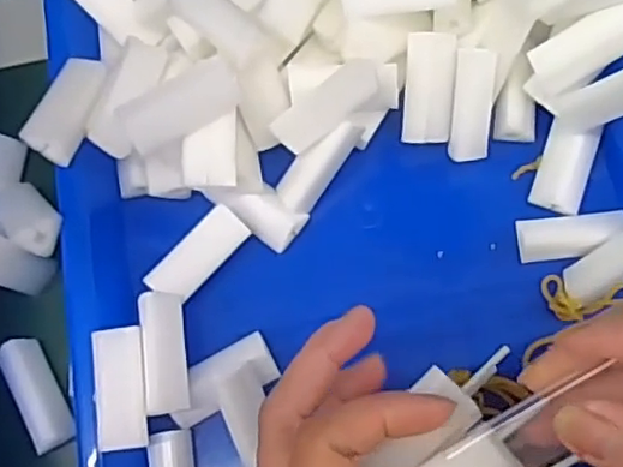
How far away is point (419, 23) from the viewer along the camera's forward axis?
306 mm

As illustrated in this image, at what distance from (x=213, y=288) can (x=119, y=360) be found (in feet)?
0.156

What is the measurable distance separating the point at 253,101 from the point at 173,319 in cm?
9.5

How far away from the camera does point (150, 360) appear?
0.924 feet

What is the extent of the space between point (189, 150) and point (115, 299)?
69mm

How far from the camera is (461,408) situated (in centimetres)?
21.9

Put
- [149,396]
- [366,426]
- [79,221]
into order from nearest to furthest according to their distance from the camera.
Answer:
[366,426] < [149,396] < [79,221]

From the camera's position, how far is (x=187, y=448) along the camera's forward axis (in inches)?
11.61

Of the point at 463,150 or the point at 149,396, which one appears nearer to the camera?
the point at 149,396

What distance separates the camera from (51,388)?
0.308m

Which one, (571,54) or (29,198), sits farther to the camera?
(29,198)

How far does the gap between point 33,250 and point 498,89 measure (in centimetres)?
20.2

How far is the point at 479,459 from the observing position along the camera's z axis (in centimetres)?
20.2

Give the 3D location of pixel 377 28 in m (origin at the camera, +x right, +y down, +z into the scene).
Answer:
(0.027, -0.083, 0.293)

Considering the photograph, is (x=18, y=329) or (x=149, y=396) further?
(x=18, y=329)

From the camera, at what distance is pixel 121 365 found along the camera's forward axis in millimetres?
282

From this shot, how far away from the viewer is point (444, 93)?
0.304 metres

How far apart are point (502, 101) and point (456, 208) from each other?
0.050 meters

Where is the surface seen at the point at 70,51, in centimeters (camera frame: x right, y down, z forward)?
(-10.6, -8.0, 32.8)

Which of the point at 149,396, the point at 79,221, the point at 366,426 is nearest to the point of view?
the point at 366,426

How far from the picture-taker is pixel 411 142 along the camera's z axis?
1.028 ft

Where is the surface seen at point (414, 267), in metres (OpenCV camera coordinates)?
(0.045, 0.015, 0.313)

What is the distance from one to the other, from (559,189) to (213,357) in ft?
0.530
